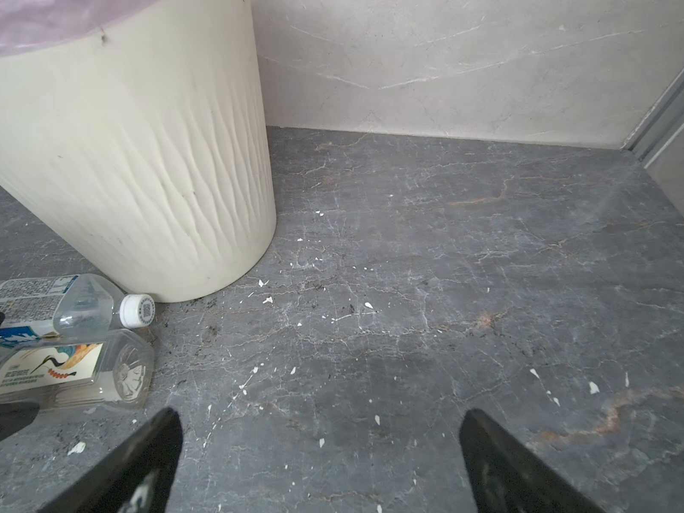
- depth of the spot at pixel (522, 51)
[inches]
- I'd estimate 17.6 in.
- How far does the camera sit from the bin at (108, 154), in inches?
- It's roughly 6.8 in from the lens.
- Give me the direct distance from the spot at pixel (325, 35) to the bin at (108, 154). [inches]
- Somewhere around 16.2 in.
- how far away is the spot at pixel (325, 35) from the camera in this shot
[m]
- It's about 0.457 m away.
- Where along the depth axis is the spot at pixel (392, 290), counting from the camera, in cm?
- Around 32.8 cm.
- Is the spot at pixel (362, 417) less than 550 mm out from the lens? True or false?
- True
